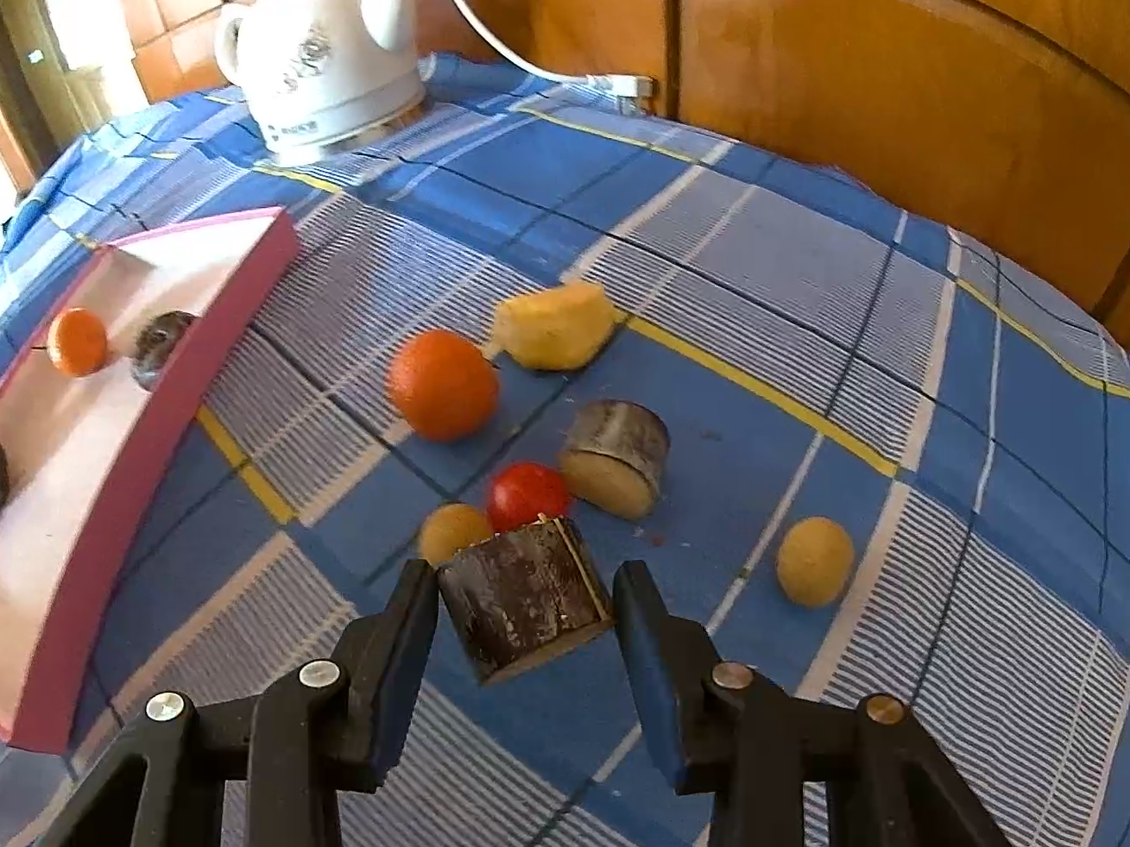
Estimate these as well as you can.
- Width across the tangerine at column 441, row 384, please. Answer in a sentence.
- It's about 0.034 metres across.
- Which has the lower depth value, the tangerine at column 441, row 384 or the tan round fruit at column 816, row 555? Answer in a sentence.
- The tan round fruit is nearer.
